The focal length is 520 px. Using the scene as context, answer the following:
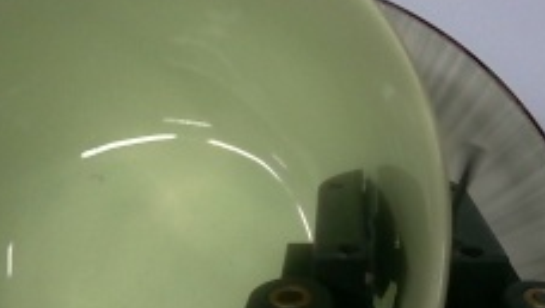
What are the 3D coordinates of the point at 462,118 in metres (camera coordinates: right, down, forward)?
(0.047, -0.009, 0.125)

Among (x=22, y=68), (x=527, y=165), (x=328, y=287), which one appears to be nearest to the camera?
(x=328, y=287)

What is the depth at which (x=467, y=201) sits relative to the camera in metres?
0.089

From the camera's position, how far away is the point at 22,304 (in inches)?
6.32

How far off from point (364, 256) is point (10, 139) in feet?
0.404

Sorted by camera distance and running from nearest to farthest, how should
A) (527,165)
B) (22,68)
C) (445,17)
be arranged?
1. (527,165)
2. (22,68)
3. (445,17)

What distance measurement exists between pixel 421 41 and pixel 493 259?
75 millimetres

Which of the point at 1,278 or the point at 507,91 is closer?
the point at 507,91

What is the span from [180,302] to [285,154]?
55mm

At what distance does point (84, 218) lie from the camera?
16.9 centimetres

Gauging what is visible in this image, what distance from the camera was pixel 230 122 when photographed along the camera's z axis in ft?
0.541

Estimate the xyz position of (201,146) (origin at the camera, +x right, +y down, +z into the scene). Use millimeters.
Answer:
(-22, -2, 169)

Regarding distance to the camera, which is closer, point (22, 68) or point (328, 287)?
point (328, 287)

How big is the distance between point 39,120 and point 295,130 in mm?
76

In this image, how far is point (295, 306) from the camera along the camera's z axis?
0.069 meters

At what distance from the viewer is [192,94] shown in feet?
0.533

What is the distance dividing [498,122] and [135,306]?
4.56 inches

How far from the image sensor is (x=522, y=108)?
116 millimetres

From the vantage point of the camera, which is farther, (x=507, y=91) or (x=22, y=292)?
(x=22, y=292)

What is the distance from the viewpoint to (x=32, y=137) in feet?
0.537

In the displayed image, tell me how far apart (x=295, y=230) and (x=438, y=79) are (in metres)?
0.062

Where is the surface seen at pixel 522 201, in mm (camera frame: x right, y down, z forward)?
(59, 11, 116)

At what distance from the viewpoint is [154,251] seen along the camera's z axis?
0.539ft
